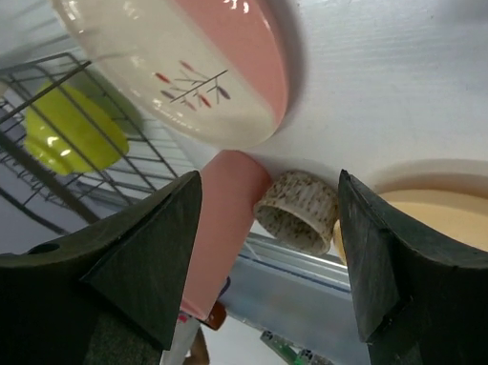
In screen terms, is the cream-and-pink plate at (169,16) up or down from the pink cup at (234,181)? up
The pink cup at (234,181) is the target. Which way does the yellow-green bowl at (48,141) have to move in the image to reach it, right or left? right
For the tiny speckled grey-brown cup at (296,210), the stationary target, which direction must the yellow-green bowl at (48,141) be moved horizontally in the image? right
